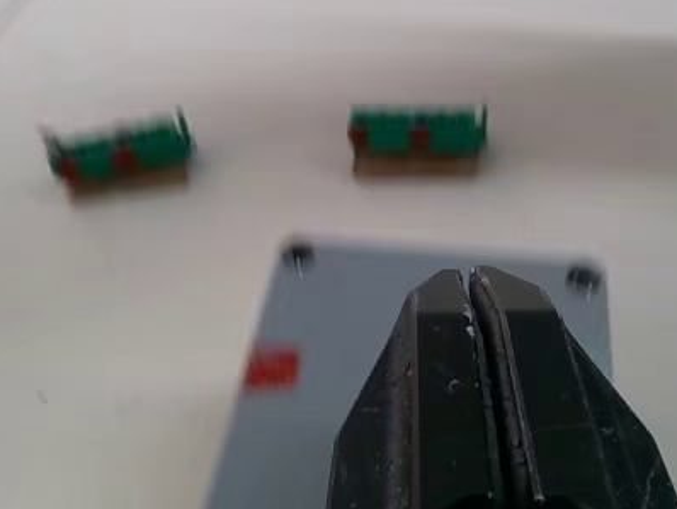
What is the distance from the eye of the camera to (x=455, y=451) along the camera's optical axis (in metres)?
0.060

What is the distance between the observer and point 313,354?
133 mm

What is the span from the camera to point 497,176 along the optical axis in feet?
0.766

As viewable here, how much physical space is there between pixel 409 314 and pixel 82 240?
0.183 metres

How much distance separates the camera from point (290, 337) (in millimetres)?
136

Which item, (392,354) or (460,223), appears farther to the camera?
(460,223)

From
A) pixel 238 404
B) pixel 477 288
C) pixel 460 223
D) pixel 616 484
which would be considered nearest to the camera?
pixel 616 484

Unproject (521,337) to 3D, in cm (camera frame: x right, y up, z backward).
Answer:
(1.9, -0.9, -6.9)

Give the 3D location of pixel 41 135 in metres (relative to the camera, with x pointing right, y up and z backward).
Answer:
(-0.114, 0.046, -0.268)

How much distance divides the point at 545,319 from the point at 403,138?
0.546ft

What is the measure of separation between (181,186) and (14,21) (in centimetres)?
14.8

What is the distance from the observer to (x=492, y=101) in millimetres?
258

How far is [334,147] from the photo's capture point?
24.9cm

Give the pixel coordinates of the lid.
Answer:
[313,428]

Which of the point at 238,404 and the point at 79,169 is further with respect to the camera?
the point at 79,169

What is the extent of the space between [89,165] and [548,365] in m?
0.206

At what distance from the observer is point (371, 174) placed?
0.237 m

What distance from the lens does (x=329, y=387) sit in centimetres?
12.8
